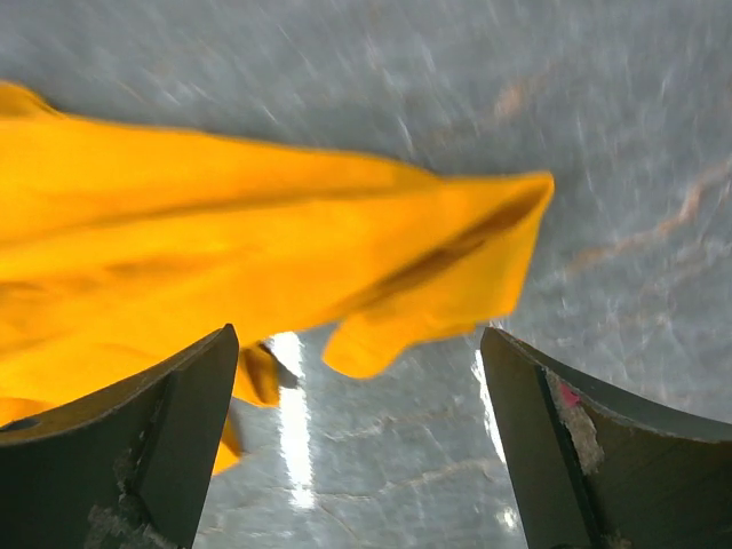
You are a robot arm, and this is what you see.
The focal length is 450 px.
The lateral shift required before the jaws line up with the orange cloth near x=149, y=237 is 114 millimetres left.
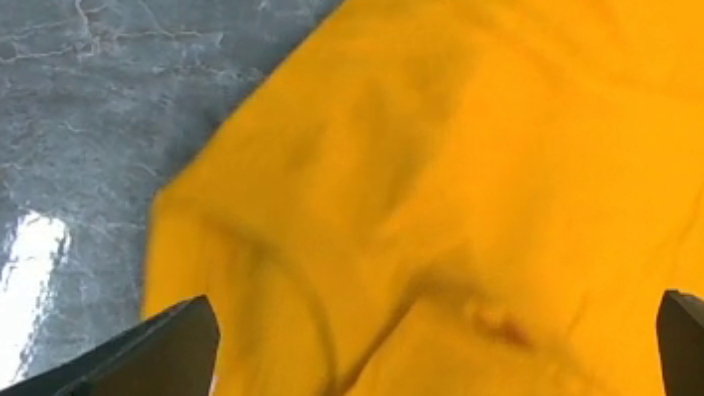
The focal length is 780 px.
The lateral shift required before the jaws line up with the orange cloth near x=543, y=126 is 44 millimetres right.
